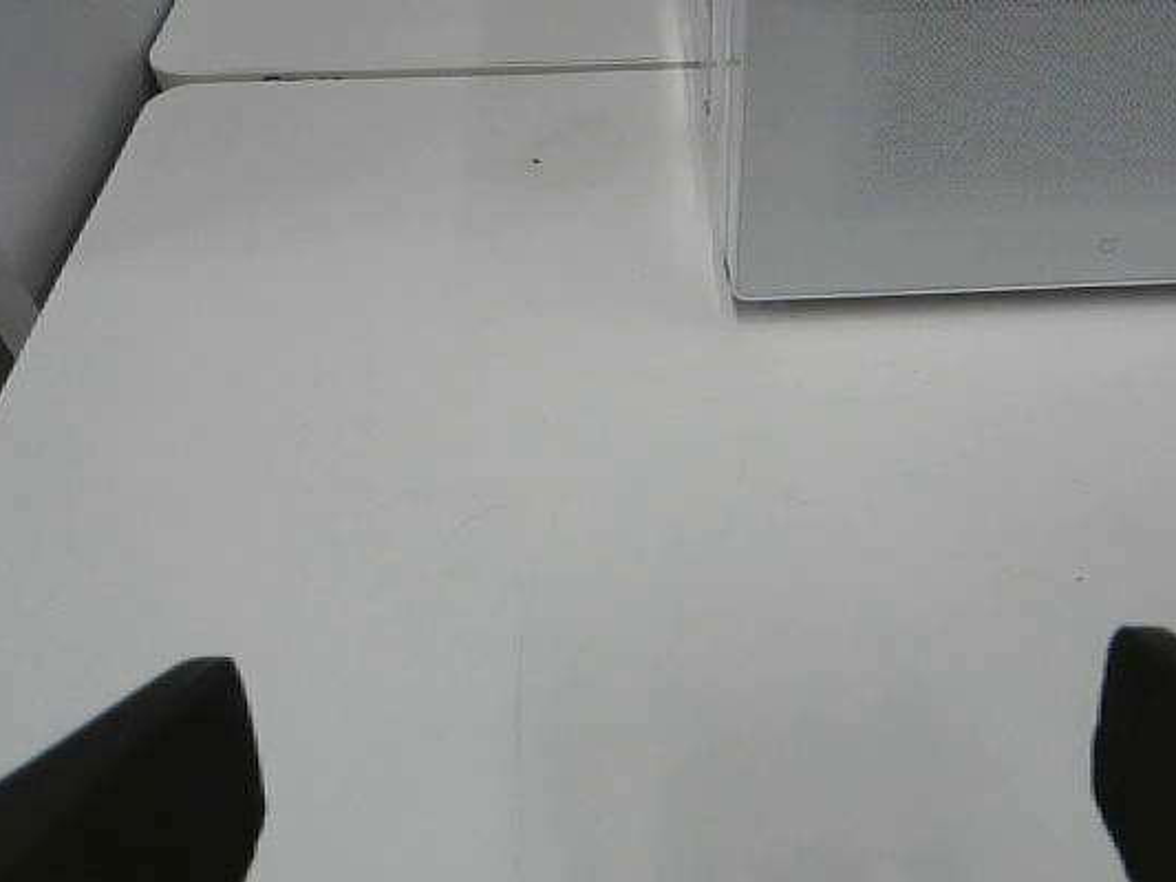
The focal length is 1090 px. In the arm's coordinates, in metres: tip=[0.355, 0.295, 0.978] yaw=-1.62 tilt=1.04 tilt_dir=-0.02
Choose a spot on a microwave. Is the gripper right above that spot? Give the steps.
Microwave: at (1035, 155)
Where the gripper would land: below the picture
Error right in the picture ≈ 0.158 m
Error up in the picture ≈ 0.373 m
Picture right, in the arm's axes = (cos(yaw), sin(yaw)) = (cos(-1.62), sin(-1.62)) = (-0.049, -0.999)
Picture up, in the arm's axes = (-sin(yaw), cos(yaw)) = (0.999, -0.049)
Move = error right * picture right + error up * picture up = 0.158 * (-0.049, -0.999) + 0.373 * (0.999, -0.049) = (0.365, -0.176) m
New position = tip + move = (0.355, 0.295) + (0.365, -0.176) = (0.720, 0.119) m
Distance to move = sqrt(0.365^2 + (-0.176)^2) = 0.405 m
Lined up (within 0.02 m)? 0.405 >= 0.02, so no
